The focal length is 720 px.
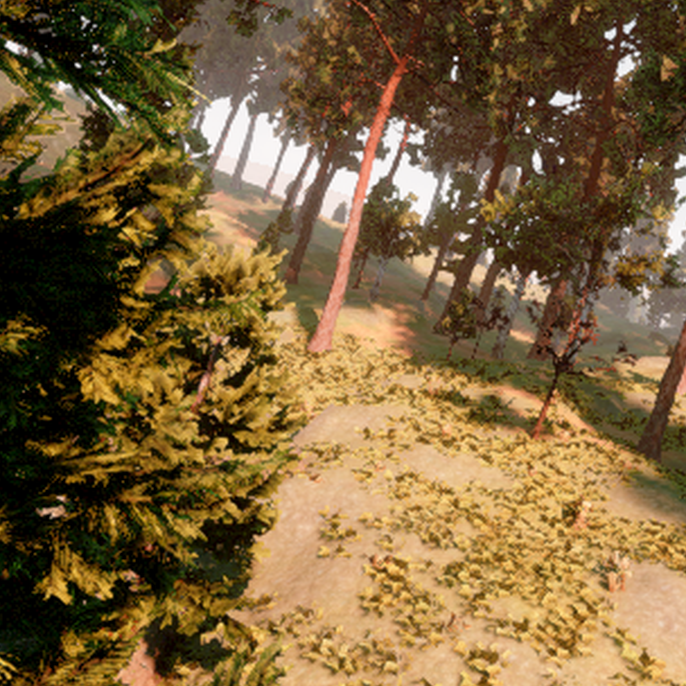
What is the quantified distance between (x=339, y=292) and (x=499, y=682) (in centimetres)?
2340

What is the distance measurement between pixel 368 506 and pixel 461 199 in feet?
150

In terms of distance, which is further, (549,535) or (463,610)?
(549,535)

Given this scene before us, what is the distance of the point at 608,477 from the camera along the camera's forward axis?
21197 mm

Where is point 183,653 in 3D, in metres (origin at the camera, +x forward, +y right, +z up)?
(15.44, -3.09, -6.24)

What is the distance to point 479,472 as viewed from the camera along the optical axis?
819 inches

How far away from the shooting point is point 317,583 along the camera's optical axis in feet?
55.1

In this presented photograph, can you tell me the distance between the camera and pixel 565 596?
51.2ft

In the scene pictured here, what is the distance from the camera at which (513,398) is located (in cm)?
2901

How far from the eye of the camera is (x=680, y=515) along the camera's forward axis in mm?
19409

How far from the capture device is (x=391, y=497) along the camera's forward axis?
1921cm

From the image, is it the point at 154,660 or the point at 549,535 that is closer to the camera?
the point at 154,660

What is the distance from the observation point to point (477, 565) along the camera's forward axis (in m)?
16.4

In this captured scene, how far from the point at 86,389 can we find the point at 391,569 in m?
13.5

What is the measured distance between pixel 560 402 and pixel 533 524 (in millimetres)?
12445

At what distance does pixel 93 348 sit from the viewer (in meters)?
4.54

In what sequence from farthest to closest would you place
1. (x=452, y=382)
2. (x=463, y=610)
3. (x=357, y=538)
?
1. (x=452, y=382)
2. (x=357, y=538)
3. (x=463, y=610)

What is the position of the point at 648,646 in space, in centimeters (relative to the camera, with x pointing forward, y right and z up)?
(1433, 625, -613)

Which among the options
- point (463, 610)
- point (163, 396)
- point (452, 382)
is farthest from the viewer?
point (452, 382)

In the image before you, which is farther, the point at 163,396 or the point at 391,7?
the point at 391,7

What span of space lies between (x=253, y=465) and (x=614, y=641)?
1283 cm

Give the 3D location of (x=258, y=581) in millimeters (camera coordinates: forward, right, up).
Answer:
(17673, -1856, -5570)

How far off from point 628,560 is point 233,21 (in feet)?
112
